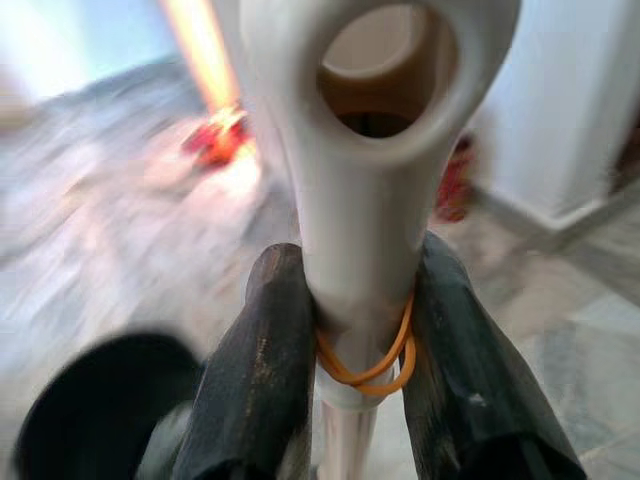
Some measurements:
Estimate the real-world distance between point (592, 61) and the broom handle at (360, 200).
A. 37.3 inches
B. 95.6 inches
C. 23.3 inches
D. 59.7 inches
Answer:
A.
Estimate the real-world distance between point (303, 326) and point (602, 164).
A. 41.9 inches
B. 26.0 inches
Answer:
A.
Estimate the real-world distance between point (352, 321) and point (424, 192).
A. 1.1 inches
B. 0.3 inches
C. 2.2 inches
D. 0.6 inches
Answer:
A.
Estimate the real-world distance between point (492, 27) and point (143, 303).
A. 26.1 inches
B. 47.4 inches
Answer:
B.
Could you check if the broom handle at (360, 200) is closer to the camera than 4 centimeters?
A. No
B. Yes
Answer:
A.
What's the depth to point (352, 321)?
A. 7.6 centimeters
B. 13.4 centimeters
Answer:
A.
